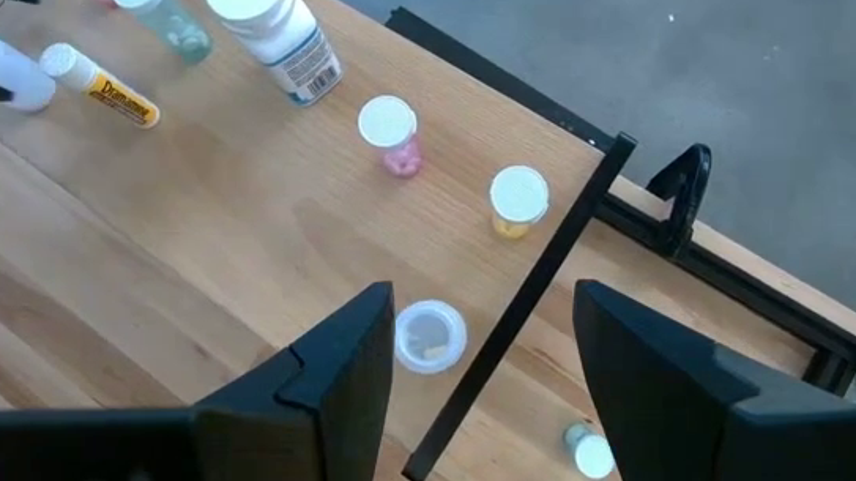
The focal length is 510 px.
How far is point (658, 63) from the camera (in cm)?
135.2
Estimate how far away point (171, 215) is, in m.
0.308
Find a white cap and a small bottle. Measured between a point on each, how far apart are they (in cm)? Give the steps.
White cap: at (519, 190), depth ≈ 23.5 cm
Small bottle: at (260, 8), depth ≈ 23.8 cm
Difference in the image plane ≈ 14.7 cm
Depth difference = 23.8 - 23.5 = 0.3 cm
Straight-line distance = √(difference in the image plane² + depth difference²) = √(14.7² + 0.3²) = 14.7 cm
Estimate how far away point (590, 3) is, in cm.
140.1
